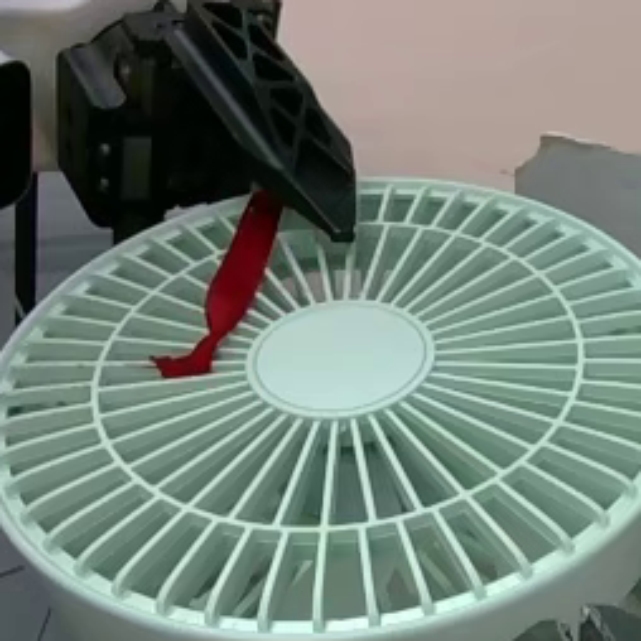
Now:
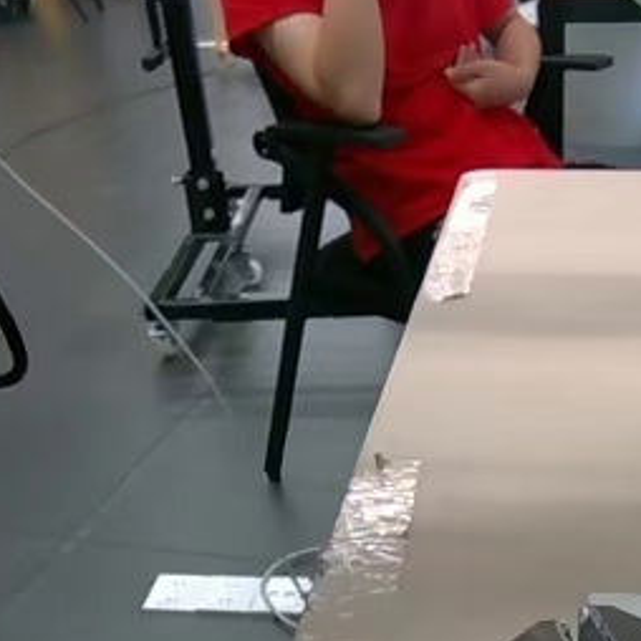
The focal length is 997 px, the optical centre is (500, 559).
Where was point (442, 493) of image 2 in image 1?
hidden
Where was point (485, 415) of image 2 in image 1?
hidden
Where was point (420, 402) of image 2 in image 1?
hidden
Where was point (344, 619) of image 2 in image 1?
hidden
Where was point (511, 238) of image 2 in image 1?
hidden
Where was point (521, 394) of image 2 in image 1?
hidden
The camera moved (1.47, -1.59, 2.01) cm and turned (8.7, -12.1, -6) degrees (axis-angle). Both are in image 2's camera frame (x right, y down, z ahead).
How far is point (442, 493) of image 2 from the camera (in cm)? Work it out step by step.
Same point in image 1: hidden, so can't triangulate
Depth ≈ 35.6 cm
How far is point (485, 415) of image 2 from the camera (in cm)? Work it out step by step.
Same point in image 1: hidden, so can't triangulate
Depth ≈ 40.2 cm
